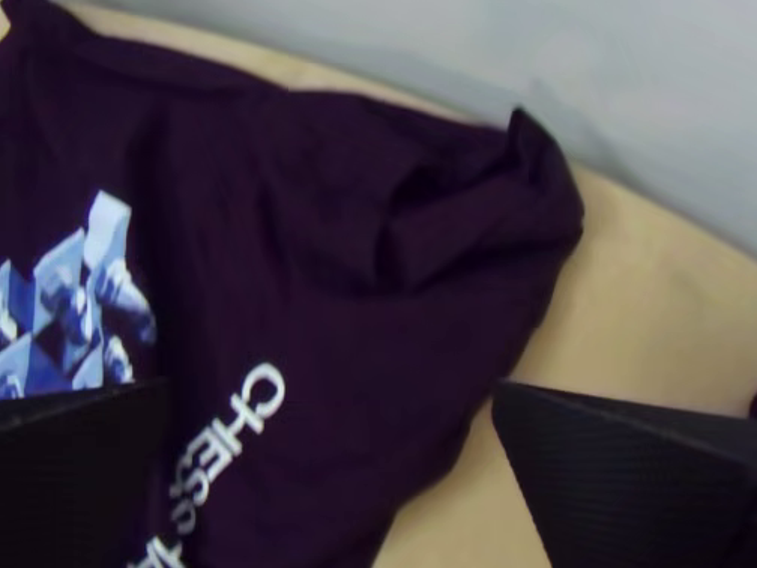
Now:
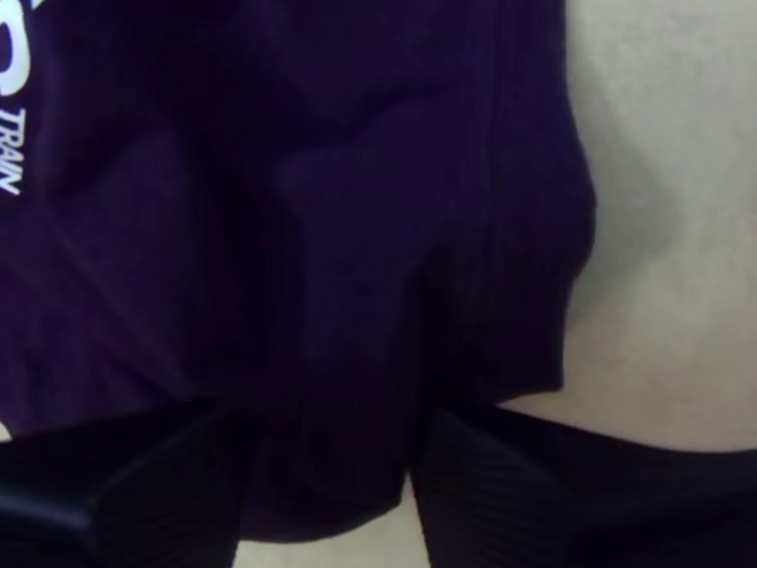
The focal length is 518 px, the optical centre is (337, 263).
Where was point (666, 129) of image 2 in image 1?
out of view
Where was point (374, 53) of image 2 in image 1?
out of view
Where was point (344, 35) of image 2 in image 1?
out of view
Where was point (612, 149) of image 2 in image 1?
out of view
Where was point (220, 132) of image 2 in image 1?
out of view
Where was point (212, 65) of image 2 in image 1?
out of view
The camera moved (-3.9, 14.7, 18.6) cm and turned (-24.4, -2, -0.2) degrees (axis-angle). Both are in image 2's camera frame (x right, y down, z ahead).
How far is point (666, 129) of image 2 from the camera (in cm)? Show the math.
Match in image 1: out of view, so can't triangulate
Depth ≈ 10.0 cm
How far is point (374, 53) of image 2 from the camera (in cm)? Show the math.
Match in image 1: out of view, so can't triangulate
Depth ≈ 10.1 cm
